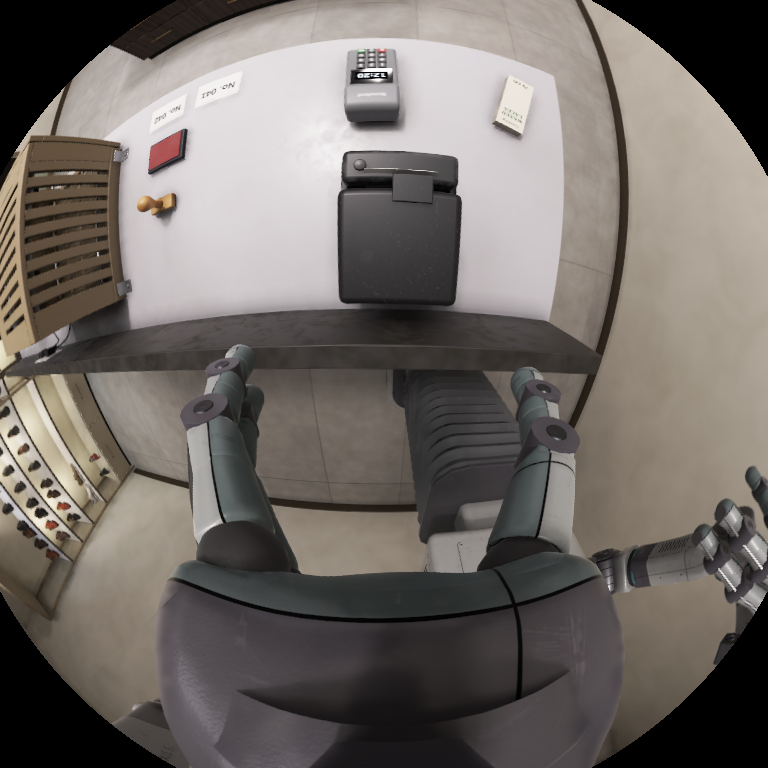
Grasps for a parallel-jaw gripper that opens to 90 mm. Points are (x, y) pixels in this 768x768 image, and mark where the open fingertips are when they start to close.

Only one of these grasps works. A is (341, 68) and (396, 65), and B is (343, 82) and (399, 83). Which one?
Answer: B

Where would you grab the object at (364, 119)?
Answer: [[343, 84], [400, 82]]

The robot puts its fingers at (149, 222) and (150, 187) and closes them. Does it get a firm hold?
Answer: Yes

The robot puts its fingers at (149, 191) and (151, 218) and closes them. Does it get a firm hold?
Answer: Yes

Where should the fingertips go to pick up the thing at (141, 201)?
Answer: [[150, 189], [151, 219]]

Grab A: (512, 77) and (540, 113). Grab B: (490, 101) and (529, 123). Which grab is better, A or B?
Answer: B

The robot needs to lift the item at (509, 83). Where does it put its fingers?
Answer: [[493, 96], [529, 115]]

